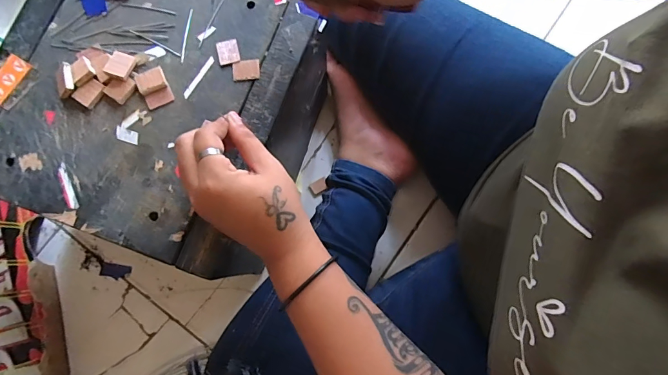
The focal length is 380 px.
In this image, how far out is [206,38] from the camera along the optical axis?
354 mm

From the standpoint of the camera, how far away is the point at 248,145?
28.9 centimetres

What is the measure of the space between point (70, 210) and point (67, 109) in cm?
9.3

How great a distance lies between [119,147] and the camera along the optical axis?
1.100 ft

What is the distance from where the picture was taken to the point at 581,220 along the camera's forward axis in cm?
17.8

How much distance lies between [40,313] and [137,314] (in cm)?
10.9

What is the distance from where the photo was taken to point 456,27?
1.367 feet

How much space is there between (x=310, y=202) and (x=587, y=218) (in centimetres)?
38.0

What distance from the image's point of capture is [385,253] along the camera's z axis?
512 mm

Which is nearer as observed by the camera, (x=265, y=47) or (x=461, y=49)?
(x=265, y=47)

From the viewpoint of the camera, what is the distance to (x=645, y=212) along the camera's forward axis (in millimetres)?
167

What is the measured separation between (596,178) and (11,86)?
0.46 meters

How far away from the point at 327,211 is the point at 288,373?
186 millimetres

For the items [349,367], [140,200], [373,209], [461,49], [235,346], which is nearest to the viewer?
[349,367]

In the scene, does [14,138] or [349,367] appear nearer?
[349,367]

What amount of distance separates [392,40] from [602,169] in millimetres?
320

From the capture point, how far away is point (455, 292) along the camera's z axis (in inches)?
14.63

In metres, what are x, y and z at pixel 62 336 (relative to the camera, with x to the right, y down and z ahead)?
(-0.358, 0.197, 0.497)

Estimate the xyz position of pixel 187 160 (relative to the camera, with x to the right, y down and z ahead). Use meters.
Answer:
(-0.106, -0.020, 0.273)

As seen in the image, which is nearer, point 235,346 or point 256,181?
point 256,181

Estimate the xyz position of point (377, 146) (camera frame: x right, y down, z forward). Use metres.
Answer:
(0.056, -0.052, 0.483)

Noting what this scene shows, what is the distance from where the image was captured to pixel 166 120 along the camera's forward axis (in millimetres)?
338

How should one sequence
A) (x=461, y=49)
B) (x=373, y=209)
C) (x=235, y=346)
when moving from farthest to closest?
(x=373, y=209)
(x=461, y=49)
(x=235, y=346)
